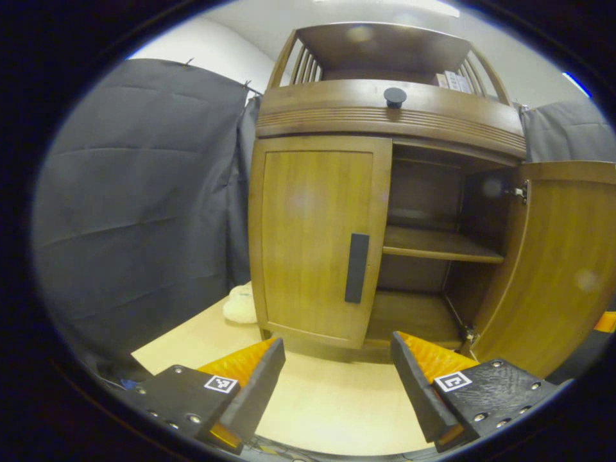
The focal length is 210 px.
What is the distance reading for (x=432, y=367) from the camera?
0.238 feet

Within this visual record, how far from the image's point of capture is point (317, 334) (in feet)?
1.286

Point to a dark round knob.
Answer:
(395, 97)

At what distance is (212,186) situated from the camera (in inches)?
35.40

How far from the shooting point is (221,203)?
939 mm

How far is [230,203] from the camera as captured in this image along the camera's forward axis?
96.7cm

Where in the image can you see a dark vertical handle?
(357, 267)
